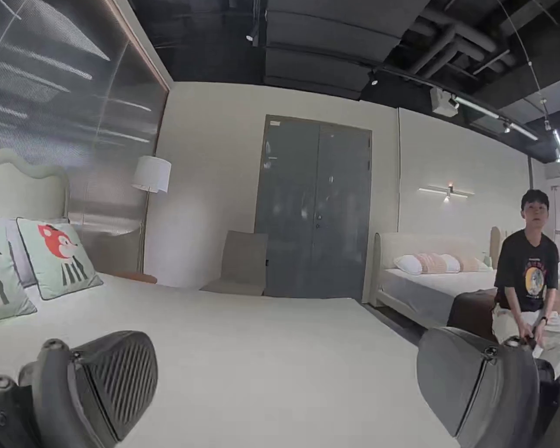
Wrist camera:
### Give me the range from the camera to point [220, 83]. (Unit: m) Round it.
2.9 m.

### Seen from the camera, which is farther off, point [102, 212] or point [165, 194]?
Point [165, 194].

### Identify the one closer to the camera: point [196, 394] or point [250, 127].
Point [196, 394].

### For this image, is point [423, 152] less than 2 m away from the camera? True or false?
False.

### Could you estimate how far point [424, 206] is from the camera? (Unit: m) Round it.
3.1 m.

